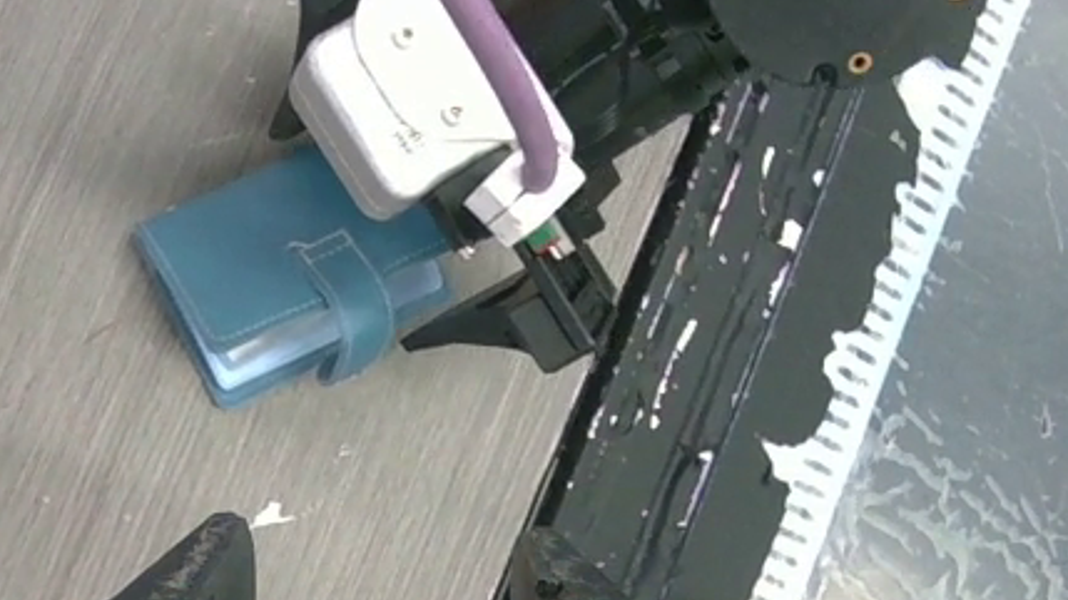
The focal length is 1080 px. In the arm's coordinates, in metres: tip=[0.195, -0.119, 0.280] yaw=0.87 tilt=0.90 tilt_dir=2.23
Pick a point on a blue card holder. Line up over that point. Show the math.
Blue card holder: at (297, 282)
Going straight down, the gripper lands at: (208, 459)
Gap right in the picture: about 0.024 m
Gap up in the picture: about 0.061 m
Picture right, in the arm's axes = (cos(yaw), sin(yaw)) = (cos(0.87), sin(0.87)) = (0.645, 0.764)
Picture up, in the arm's axes = (-sin(yaw), cos(yaw)) = (-0.764, 0.645)
Move = gap right * picture right + gap up * picture up = 0.024 * (0.645, 0.764) + 0.061 * (-0.764, 0.645) = (-0.031, 0.058) m
Goal = tip + move = (0.195, -0.119) + (-0.031, 0.058) = (0.164, -0.061) m
Length of the move = sqrt((-0.031)^2 + 0.058^2) = 0.066 m
Already lined up (within 0.02 m)? 0.066 >= 0.02, so no
